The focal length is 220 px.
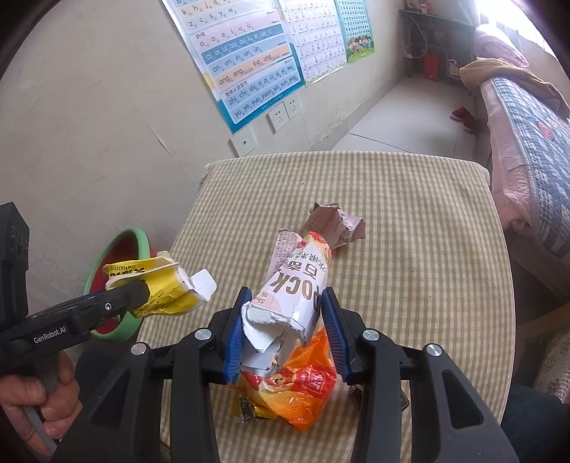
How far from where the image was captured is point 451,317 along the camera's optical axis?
0.18 m

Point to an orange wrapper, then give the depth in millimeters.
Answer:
[292,388], 168 millimeters

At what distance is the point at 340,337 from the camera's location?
7.6cm

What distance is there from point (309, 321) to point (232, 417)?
208 millimetres

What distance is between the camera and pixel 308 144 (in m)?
0.92

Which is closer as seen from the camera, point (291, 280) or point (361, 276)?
point (291, 280)

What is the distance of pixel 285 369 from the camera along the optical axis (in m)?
0.18

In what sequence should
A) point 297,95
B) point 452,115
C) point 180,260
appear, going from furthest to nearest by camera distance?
1. point 452,115
2. point 297,95
3. point 180,260

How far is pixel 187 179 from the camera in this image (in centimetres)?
57.9

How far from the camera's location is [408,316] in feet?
0.67

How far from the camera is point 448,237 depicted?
0.750 feet

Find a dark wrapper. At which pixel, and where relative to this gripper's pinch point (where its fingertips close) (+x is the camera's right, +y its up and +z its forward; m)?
(356, 394), offset (0.060, -0.096, 0.017)

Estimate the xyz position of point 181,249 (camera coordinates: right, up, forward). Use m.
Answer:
(-0.177, -0.016, 0.345)

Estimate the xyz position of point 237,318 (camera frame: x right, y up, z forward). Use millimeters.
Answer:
(-21, -35, 90)

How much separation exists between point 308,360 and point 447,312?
0.542 ft

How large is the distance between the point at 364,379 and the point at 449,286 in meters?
0.22

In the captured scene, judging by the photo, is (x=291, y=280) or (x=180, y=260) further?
(x=180, y=260)

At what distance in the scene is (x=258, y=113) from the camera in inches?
25.50

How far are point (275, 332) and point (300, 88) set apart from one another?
0.89 m
